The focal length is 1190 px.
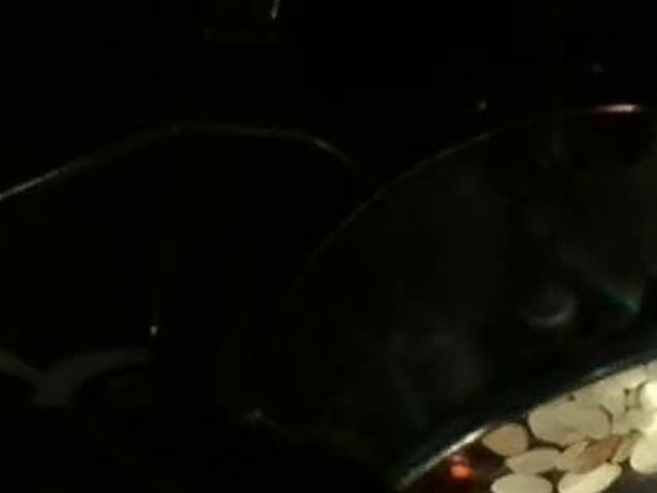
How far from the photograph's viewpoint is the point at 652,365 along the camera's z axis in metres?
0.221

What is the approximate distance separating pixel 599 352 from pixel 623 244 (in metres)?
0.022

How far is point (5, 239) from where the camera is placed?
325mm

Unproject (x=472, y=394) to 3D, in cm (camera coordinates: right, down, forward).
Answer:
(2.7, 2.7, 22.3)

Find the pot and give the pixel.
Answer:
(591, 451)

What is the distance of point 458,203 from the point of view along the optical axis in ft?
0.808

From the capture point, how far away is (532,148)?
0.246 meters

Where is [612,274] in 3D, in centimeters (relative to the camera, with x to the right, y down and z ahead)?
(5.4, 0.5, 22.5)

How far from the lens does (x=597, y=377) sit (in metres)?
0.218

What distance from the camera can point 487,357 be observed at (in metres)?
0.225

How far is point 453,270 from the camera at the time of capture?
239 millimetres

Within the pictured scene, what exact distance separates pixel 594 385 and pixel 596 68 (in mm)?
121

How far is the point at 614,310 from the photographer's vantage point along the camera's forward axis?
0.727ft

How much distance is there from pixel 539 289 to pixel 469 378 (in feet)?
0.071
